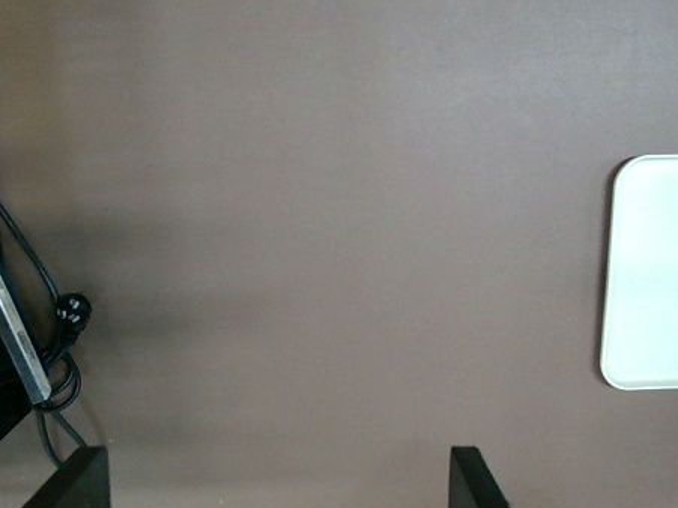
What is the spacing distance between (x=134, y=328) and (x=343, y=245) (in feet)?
0.79

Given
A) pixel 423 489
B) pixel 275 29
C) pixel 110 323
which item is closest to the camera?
pixel 275 29

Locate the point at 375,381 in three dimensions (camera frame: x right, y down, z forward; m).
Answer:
(0.040, 0.140, 0.644)

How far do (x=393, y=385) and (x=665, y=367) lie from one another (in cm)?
30.1

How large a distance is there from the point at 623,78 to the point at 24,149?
1.968 feet

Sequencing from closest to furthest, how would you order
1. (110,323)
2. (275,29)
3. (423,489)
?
(275,29), (110,323), (423,489)

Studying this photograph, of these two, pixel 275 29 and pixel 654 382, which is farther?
pixel 654 382

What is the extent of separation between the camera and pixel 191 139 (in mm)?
582

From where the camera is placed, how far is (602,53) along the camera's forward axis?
1.859 feet

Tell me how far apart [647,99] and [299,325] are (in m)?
0.42

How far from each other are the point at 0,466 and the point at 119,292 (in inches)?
10.26

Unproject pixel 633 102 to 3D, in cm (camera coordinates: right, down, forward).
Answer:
(29.4, -15.1, 57.7)

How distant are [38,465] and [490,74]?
65.4 centimetres

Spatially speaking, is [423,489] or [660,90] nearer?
[660,90]

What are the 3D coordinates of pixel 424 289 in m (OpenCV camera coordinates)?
(0.091, 0.037, 0.620)

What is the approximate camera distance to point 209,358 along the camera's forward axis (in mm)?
635

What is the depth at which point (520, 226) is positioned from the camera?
1.985 ft

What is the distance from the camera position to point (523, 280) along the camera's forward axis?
619 mm

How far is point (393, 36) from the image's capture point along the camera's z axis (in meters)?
0.56

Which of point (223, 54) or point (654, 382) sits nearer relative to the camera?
point (223, 54)

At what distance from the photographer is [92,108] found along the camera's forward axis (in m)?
0.57

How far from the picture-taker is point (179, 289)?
0.62 m

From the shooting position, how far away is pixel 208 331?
2.059ft
